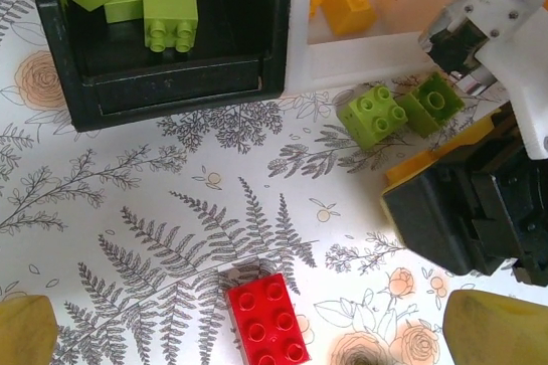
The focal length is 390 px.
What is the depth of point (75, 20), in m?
0.240
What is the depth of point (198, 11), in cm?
26.9
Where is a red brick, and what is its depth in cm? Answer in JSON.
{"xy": [265, 326], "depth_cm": 20.5}
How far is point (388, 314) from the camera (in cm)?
24.2
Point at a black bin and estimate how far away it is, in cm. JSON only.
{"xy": [169, 93], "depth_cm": 21.3}
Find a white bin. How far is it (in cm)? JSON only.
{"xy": [359, 50], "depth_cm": 24.0}
